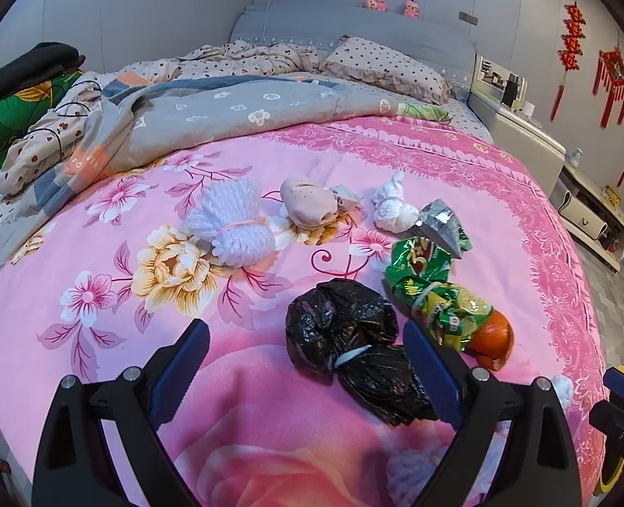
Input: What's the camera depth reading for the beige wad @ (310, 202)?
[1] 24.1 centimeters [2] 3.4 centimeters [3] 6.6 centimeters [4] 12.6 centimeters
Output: 1
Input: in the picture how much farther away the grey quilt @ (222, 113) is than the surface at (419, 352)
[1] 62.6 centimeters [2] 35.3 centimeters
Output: 2
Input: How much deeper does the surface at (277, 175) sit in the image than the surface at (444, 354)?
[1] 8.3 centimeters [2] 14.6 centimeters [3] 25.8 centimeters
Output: 3
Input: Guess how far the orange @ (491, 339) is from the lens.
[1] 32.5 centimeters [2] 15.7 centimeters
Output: 2
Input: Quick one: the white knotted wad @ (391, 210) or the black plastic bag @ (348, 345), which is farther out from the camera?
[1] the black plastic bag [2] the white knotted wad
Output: 2
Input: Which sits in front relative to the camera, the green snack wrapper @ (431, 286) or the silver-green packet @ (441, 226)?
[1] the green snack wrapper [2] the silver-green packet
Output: 1
